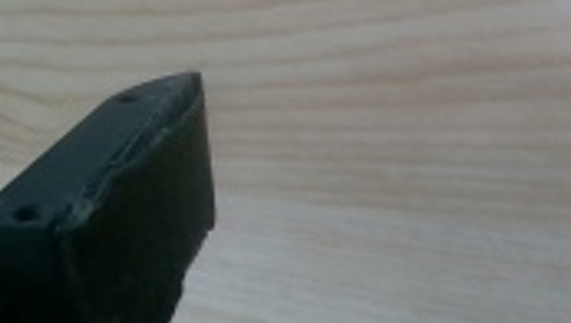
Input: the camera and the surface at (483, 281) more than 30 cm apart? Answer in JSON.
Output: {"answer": false}
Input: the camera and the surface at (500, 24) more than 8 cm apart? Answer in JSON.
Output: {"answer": true}
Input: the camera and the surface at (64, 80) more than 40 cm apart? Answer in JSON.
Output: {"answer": false}
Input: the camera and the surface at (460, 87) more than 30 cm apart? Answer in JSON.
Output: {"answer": false}
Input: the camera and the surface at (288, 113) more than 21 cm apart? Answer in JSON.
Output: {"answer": false}
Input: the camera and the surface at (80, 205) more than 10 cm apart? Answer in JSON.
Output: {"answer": false}
